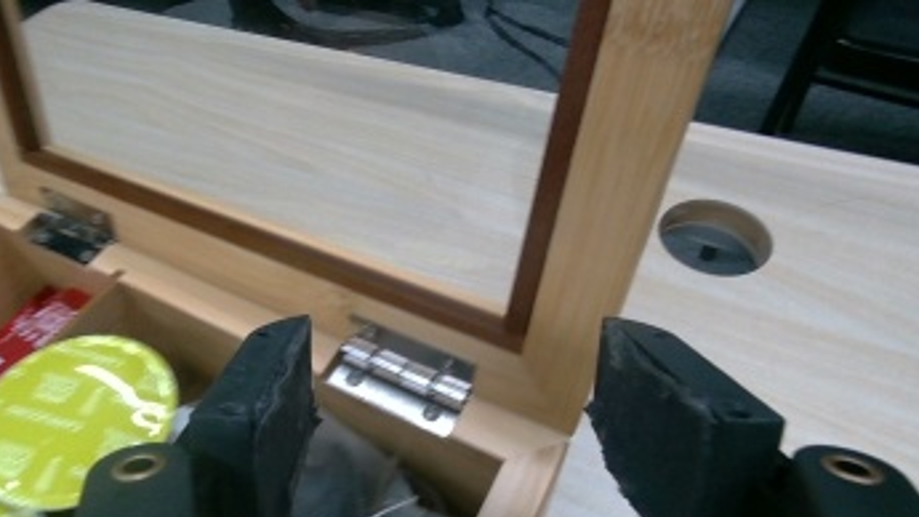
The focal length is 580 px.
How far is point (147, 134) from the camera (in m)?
0.364
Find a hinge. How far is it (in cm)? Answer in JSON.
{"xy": [395, 371], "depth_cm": 15.7}
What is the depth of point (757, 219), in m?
0.277
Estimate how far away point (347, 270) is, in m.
0.160
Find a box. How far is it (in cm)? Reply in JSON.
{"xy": [206, 270], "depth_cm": 18.4}
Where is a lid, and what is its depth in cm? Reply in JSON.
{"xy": [448, 193], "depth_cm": 30.7}
